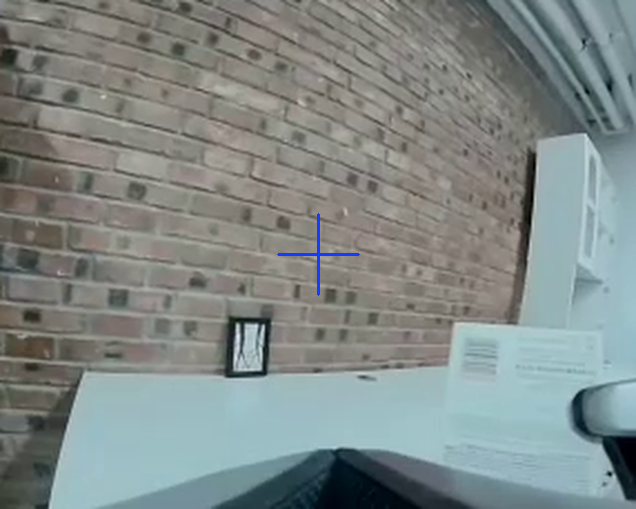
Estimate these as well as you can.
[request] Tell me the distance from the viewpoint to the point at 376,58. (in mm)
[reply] 1037
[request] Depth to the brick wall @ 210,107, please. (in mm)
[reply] 769
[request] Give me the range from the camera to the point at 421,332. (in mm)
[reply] 1197
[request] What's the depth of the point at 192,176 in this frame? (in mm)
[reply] 755
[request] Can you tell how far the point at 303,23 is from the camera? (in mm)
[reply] 889
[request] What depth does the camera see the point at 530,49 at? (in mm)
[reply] 1687
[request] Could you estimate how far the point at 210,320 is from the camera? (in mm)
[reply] 783
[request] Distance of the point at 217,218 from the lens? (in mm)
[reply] 790
